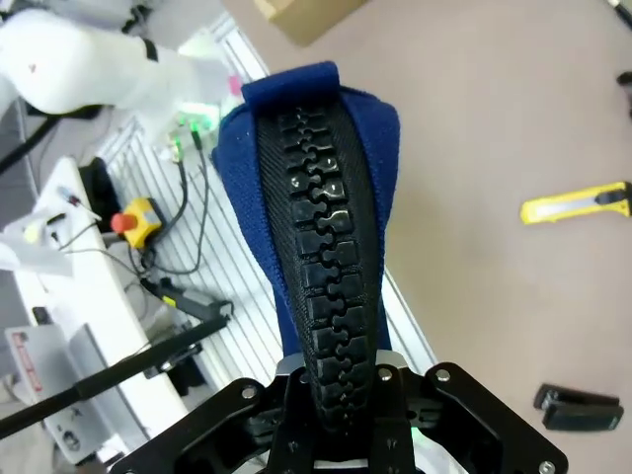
is the point at (173, 81) nearer to camera compared to the black zip at (326, 226)
A: Yes B: No
B: No
How far back from the lens is the point at (267, 209)?
A: 18.1 cm B: 8.5 cm C: 3.9 cm D: 1.8 cm
B: 8.5 cm
Find the distance between the point at (105, 92) and the camera.
A: 78.4 cm B: 39.0 cm C: 19.4 cm D: 9.6 cm
B: 39.0 cm
Please report the distance between the lens and the point at (497, 392).
A: 5.5 cm B: 36.1 cm C: 19.2 cm D: 10.3 cm
B: 36.1 cm
Depth to the point at (493, 390), please.
A: 36.2 cm B: 16.6 cm C: 7.6 cm
A: 36.2 cm
